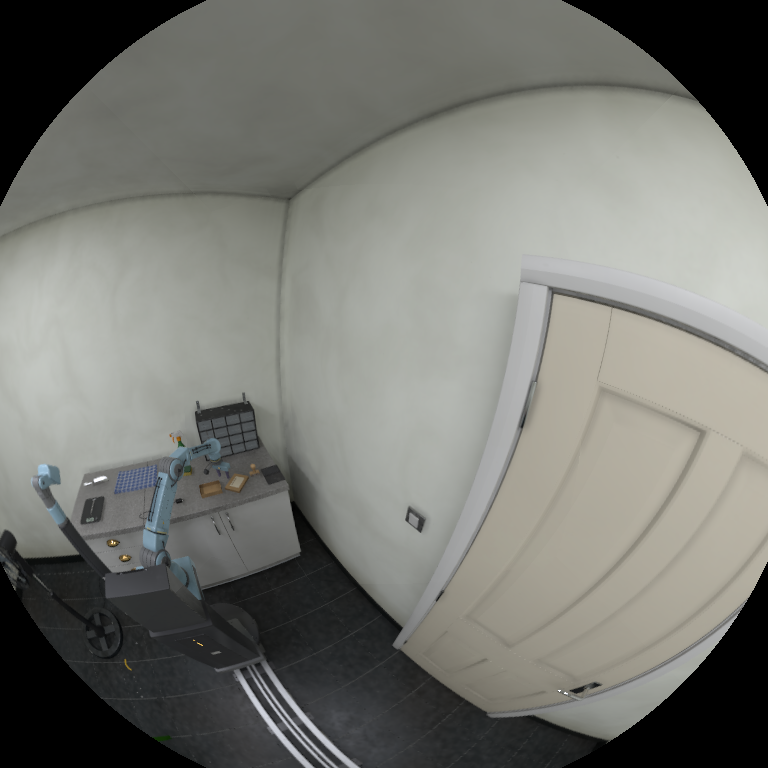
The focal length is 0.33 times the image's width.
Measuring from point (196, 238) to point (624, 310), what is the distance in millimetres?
1836

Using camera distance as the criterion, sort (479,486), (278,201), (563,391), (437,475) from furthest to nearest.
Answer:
1. (278,201)
2. (437,475)
3. (479,486)
4. (563,391)

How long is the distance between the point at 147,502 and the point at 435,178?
6.406 feet

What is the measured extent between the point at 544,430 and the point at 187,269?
176.9 centimetres

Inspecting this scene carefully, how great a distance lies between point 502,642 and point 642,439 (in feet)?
2.631

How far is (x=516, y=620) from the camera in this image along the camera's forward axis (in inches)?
17.01

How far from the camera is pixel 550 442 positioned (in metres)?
0.382

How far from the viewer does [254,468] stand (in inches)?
51.75

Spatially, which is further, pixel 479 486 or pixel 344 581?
pixel 344 581

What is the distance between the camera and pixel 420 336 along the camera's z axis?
718 mm

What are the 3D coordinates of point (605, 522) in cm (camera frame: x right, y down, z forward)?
(41.0, 25.6, 29.4)

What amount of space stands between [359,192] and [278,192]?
79.2cm

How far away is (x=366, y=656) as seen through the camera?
3.089 feet

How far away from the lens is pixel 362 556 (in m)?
1.275

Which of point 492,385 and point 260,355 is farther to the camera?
point 260,355

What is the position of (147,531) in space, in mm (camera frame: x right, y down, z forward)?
(-901, 562, 550)

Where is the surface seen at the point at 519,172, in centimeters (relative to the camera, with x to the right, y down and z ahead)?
(31.3, -48.9, 38.5)

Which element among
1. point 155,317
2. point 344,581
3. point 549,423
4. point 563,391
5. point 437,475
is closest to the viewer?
point 563,391

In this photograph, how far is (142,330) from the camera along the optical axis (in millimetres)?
994

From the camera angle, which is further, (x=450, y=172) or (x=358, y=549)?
(x=358, y=549)

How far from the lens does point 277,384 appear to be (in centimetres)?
174.1

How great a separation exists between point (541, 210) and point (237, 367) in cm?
174.3

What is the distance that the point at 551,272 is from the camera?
322 millimetres
